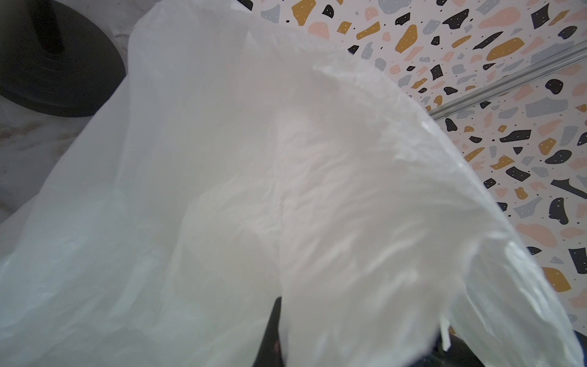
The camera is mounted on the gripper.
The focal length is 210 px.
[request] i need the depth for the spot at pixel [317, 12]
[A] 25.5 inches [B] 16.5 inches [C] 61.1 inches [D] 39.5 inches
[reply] [B] 16.5 inches
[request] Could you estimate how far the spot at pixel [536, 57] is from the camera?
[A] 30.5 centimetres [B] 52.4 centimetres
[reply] [B] 52.4 centimetres
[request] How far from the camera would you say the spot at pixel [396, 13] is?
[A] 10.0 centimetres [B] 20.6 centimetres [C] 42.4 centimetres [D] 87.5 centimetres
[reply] [C] 42.4 centimetres
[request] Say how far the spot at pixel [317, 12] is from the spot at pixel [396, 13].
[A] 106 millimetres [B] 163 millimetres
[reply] [B] 163 millimetres
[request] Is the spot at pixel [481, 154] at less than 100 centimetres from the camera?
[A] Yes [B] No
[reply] [A] Yes
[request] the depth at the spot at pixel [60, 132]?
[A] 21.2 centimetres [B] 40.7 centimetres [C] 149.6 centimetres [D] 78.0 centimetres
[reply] [A] 21.2 centimetres
